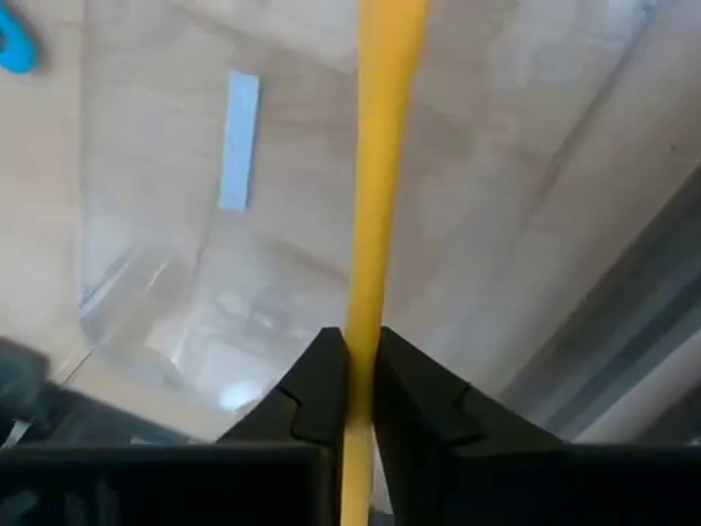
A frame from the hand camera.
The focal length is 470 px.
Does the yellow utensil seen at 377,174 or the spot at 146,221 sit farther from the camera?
the spot at 146,221
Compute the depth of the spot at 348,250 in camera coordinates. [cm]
16.6 centimetres
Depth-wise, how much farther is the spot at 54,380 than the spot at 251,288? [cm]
4.4 centimetres
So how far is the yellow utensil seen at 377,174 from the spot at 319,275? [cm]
9.6 centimetres
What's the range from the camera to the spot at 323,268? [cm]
17.1 centimetres
